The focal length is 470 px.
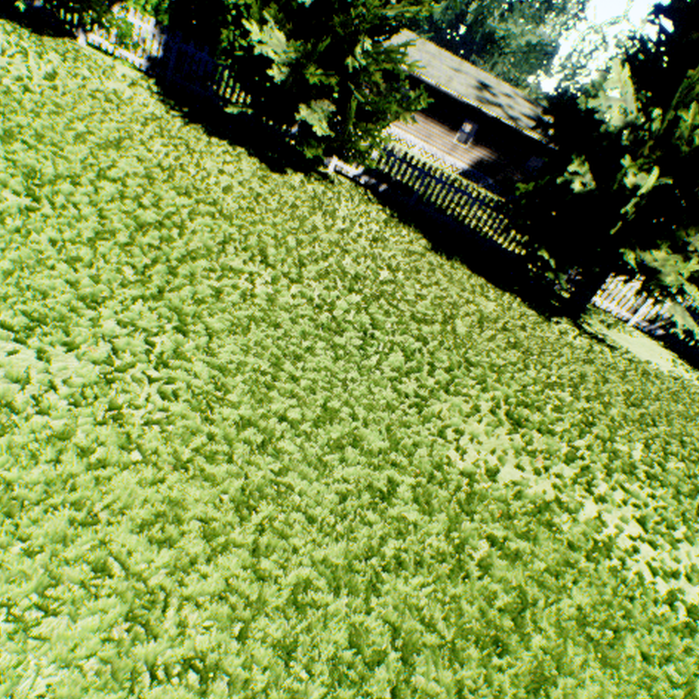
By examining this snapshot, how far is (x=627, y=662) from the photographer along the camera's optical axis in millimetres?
3096

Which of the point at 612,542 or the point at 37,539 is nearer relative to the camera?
the point at 37,539

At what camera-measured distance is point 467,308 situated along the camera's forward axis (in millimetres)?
8067

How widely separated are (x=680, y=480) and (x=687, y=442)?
1713 millimetres

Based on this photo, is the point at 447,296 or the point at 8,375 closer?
the point at 8,375

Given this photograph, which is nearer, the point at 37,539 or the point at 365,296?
the point at 37,539

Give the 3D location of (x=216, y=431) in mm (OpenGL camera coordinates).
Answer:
(-905, -563, -3228)

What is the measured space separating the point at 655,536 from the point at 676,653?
4.51 ft

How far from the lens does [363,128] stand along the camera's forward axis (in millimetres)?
10077

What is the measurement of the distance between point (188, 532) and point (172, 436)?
2.20 feet

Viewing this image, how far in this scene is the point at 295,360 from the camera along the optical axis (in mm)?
4432

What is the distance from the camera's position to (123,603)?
2.08 m

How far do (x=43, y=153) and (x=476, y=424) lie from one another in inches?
234

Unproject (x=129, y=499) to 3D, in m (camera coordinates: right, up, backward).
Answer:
(-1.19, -0.81, -2.55)

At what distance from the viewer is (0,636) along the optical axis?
6.16 feet

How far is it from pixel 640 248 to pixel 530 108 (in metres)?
29.0

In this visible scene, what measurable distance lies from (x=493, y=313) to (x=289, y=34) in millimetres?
6490

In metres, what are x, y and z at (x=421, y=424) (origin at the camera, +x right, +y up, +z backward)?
(0.68, -0.71, -4.49)

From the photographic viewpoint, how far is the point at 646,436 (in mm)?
6871

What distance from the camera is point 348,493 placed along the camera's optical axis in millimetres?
3293

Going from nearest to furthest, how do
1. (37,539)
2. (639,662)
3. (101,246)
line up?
(37,539) → (639,662) → (101,246)

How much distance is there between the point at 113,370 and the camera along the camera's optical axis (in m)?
3.29

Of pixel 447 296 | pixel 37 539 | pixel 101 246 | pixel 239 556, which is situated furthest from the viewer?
pixel 447 296
